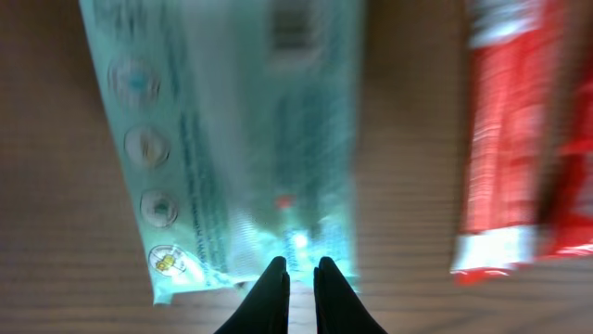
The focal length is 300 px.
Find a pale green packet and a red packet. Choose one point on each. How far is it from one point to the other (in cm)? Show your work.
Pale green packet: pixel (227, 73), depth: about 9.7 cm
Red packet: pixel (515, 23), depth: about 9.8 cm
Difference in the image plane: about 9.6 cm
Depth difference = 9.8 - 9.7 = 0.1 cm
Straight-line distance = sqrt(difference in the image plane^2 + depth difference^2) = sqrt(9.6^2 + 0.1^2) = 9.6 cm
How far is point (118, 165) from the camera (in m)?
0.110
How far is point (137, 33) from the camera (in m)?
0.089
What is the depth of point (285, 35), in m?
0.096
